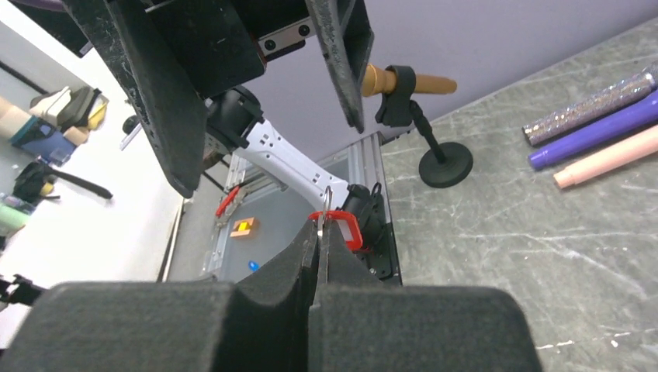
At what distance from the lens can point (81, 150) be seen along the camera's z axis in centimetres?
245.0

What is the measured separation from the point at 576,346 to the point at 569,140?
31.6cm

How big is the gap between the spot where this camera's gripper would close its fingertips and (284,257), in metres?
0.052

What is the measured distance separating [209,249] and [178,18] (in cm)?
92.7

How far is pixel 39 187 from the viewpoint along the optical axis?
2129 mm

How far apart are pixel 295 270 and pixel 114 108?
11.000 feet

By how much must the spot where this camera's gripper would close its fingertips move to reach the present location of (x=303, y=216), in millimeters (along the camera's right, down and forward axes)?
(-75, 62, 700)

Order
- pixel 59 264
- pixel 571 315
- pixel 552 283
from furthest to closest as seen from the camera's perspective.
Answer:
1. pixel 59 264
2. pixel 552 283
3. pixel 571 315

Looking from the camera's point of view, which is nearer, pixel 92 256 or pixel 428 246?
pixel 428 246

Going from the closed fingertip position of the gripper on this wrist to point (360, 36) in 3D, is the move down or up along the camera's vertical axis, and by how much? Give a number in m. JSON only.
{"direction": "up", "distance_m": 0.093}

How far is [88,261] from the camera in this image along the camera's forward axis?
7.100 ft

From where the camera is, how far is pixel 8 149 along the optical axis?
2198mm

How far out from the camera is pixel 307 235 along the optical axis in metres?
0.120

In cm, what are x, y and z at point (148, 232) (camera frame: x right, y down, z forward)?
(-145.0, 37.7, 260.1)

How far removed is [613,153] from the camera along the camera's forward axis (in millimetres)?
502

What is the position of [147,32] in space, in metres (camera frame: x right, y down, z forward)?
(-0.083, -0.067, 0.147)

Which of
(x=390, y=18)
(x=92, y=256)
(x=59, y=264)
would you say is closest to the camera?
(x=390, y=18)

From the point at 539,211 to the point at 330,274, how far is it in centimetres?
56.8

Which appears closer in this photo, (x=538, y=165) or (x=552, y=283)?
(x=552, y=283)

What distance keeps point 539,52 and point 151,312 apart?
86.4 cm

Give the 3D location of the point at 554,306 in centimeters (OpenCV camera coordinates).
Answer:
(30.3, 16.9, 46.0)

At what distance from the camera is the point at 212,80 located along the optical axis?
182 millimetres

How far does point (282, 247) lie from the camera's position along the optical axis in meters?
0.825

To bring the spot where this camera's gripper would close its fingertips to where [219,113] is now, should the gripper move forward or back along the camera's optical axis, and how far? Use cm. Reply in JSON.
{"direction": "forward", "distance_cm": 32.3}

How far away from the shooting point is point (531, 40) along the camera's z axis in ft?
2.260

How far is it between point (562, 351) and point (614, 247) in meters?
0.162

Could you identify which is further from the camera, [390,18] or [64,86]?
[64,86]
